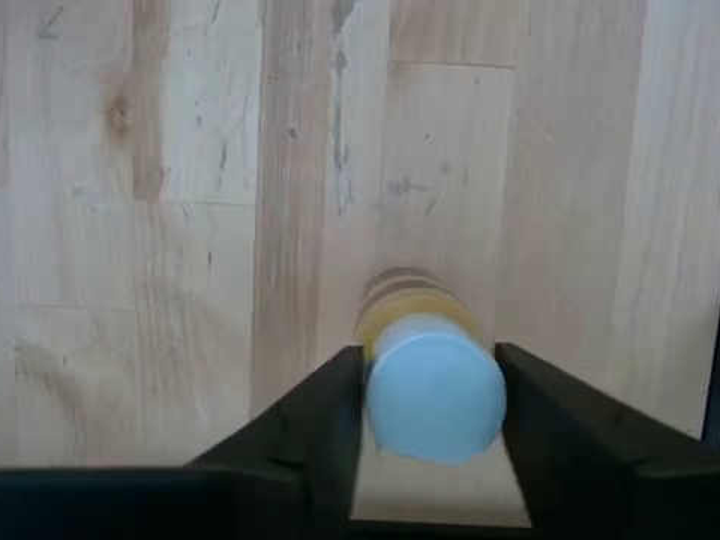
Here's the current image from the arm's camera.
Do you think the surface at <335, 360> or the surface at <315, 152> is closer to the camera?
the surface at <335, 360>
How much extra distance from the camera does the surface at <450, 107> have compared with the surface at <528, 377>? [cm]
9.8 cm
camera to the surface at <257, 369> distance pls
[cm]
19.8 cm
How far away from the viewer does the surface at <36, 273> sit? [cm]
19.6 cm
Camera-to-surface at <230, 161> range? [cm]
18.8 cm
